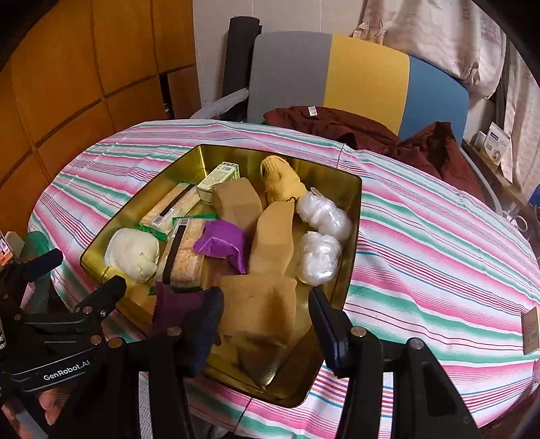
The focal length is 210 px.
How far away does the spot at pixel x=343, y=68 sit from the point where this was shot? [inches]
25.4 in
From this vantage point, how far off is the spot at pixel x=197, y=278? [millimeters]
193 mm
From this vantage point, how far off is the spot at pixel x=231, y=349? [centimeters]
17.6 cm
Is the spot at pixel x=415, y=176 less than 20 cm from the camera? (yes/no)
no
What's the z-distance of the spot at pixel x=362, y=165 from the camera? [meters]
0.377 m
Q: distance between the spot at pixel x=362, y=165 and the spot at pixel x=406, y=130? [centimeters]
66.5 cm
